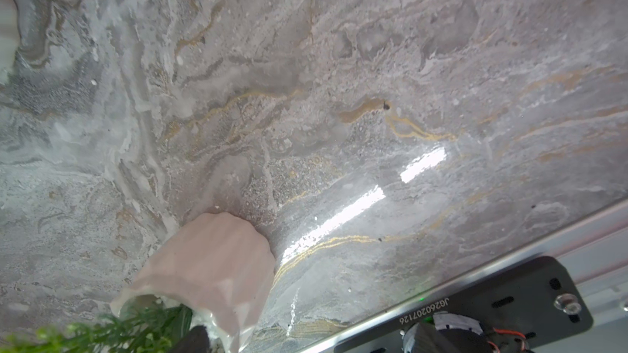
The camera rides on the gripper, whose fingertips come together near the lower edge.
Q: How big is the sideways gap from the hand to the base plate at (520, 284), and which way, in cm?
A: Right 15.4 centimetres
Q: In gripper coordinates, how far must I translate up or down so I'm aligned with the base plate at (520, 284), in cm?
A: Down 4.6 centimetres
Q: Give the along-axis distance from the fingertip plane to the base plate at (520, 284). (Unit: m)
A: About 0.074 metres
